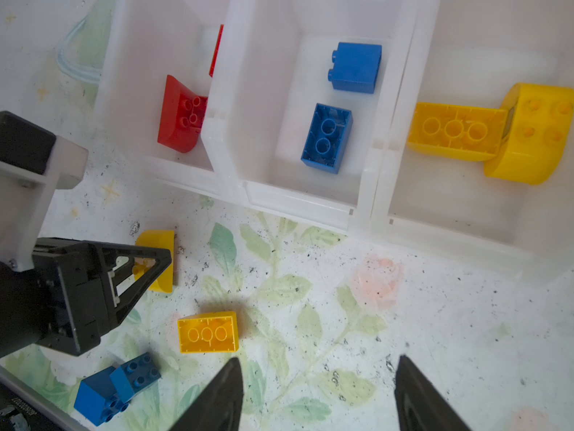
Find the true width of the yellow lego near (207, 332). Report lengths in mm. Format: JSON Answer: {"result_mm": 36}
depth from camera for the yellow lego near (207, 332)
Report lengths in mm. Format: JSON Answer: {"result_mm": 240}
